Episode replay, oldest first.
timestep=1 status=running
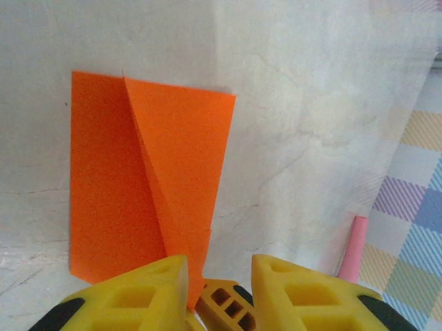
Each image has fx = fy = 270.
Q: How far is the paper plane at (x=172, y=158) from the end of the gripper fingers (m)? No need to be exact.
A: The separation between the fingertips and the paper plane at (x=172, y=158) measures 0.08 meters.
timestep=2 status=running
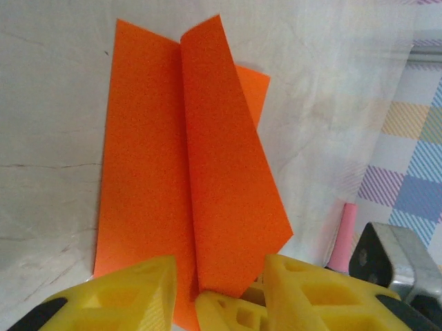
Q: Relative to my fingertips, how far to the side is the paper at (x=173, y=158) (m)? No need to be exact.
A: To be in line with the paper at (x=173, y=158), the fingertips should slide 0.02 meters left.
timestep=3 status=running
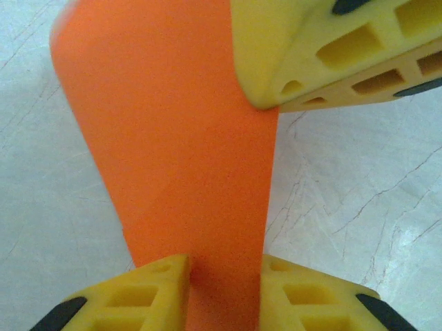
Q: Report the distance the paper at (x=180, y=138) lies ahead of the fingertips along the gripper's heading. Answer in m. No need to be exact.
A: Moving straight along its axis, the tool tip reaches the level of the paper at (x=180, y=138) after 0.03 meters.
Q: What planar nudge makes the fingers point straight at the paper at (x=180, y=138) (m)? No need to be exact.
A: In its own frame, the gripper should go toward the paper at (x=180, y=138) by 0.02 meters left and 0.04 meters up.
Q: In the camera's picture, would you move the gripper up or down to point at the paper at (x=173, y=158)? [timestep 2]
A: To line up on the paper at (x=173, y=158), the camera view shows the gripper should go up.
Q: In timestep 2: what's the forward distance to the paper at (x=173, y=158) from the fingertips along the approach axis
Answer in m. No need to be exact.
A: The paper at (x=173, y=158) lies ahead of the gripper tips, along the gripper axis, by 0.05 meters.
